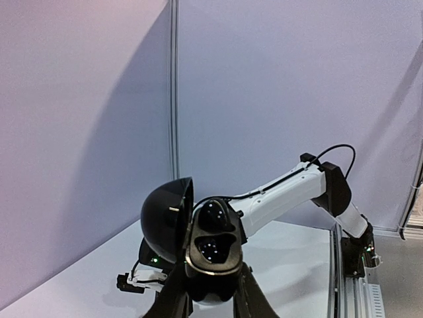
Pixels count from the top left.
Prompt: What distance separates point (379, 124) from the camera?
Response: 634 mm.

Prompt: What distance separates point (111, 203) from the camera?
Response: 708 mm.

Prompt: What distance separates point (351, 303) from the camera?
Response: 413 mm.

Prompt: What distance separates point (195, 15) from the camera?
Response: 823 mm.

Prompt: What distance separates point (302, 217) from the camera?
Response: 848 mm.

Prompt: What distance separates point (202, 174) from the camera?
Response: 1006 mm.

